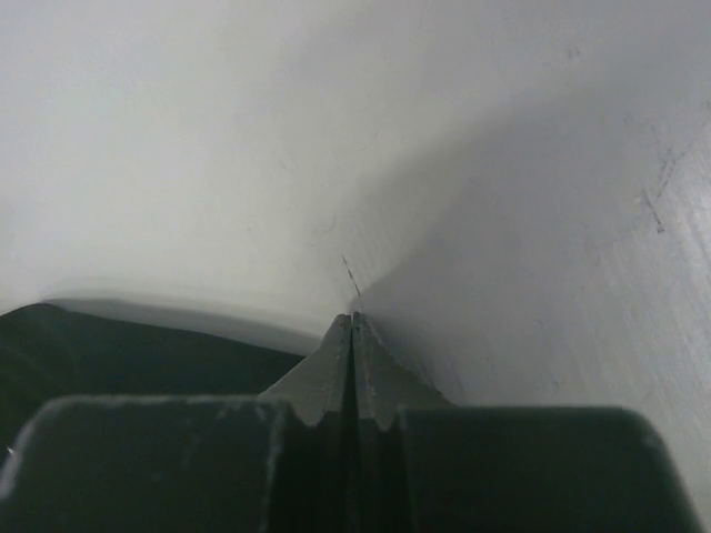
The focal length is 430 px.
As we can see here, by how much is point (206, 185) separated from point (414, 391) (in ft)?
0.42

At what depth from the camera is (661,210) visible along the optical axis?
0.10 meters

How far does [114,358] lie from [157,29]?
0.17m

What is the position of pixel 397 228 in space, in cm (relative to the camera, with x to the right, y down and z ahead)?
(1.3, -1.4, 13.5)

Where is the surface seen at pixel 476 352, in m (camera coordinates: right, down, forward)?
(0.037, 0.025, 0.133)

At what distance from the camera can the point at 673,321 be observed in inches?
4.11

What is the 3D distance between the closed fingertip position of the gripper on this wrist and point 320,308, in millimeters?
17

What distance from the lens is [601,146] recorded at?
102 millimetres

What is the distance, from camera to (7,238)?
11.07 inches

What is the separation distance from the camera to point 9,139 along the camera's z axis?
24.5 cm

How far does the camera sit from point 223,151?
0.536 feet

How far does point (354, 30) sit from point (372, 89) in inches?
0.68

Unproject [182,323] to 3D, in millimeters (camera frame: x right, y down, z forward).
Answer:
(-83, 24, 206)

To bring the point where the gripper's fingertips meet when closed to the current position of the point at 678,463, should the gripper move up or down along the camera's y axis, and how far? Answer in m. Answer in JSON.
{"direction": "down", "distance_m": 0.033}

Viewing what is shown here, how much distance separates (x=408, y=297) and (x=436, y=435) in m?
0.11

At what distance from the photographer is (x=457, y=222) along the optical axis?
12.5 cm

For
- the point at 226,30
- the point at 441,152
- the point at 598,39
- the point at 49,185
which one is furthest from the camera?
the point at 49,185

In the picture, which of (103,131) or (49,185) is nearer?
(103,131)

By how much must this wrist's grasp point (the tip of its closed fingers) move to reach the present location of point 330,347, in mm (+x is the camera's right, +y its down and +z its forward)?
(-5, 1, -39)

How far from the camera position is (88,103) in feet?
0.65

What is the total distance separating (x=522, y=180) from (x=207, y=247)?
12.8cm

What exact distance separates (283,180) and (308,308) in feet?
0.16

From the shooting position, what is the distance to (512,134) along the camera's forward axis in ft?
0.37

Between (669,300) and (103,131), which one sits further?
(103,131)

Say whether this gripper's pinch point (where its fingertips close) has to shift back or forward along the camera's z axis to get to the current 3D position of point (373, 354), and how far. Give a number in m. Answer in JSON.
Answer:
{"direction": "back", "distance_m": 0.046}

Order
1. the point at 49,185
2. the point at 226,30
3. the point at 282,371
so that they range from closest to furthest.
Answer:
the point at 226,30, the point at 282,371, the point at 49,185

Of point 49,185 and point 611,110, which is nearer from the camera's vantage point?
point 611,110
